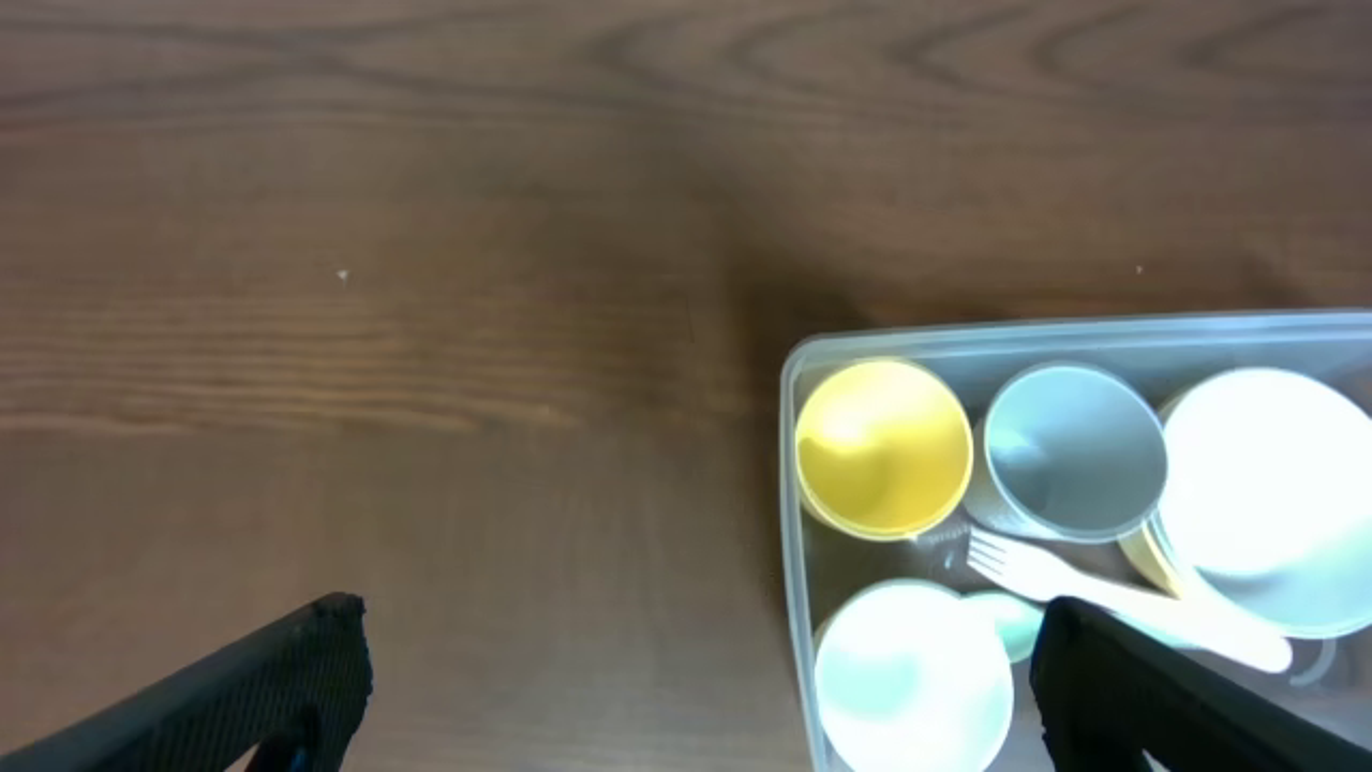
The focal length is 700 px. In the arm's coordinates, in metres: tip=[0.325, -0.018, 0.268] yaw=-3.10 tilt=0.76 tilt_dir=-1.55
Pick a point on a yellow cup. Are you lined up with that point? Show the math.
Yellow cup: at (884, 432)
Spot straight below the gripper: (677, 612)
Offset right in the picture ≈ 0.103 m
Offset up in the picture ≈ 0.088 m
Picture right, in the arm's axes = (cos(yaw), sin(yaw)) = (cos(-3.10), sin(-3.10)) = (-0.999, -0.042)
Picture up, in the arm's axes = (-sin(yaw), cos(yaw)) = (0.042, -0.999)
Move = offset right · picture right + offset up · picture up = 0.103 · (-0.999, -0.042) + 0.088 · (0.042, -0.999) = (-0.099, -0.092) m
New position = tip + move = (0.325, -0.018) + (-0.099, -0.092) = (0.226, -0.110) m
Distance to move = √((-0.099)² + (-0.092)²) = 0.135 m
Lined up (within 0.02 m)? 0.135 ≥ 0.02, so no
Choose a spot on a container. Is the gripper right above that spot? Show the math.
Container: at (1165, 352)
Spot straight below the gripper: (677, 612)
Offset right in the picture ≈ 0.222 m
Offset up in the picture ≈ 0.116 m
Picture right, in the arm's axes = (cos(yaw), sin(yaw)) = (cos(-3.10), sin(-3.10)) = (-0.999, -0.042)
Picture up, in the arm's axes = (-sin(yaw), cos(yaw)) = (0.042, -0.999)
Move = offset right · picture right + offset up · picture up = 0.222 · (-0.999, -0.042) + 0.116 · (0.042, -0.999) = (-0.217, -0.125) m
New position = tip + move = (0.325, -0.018) + (-0.217, -0.125) = (0.108, -0.143) m
Distance to move = √((-0.217)² + (-0.125)²) = 0.250 m
Lined up (within 0.02 m)? 0.250 ≥ 0.02, so no
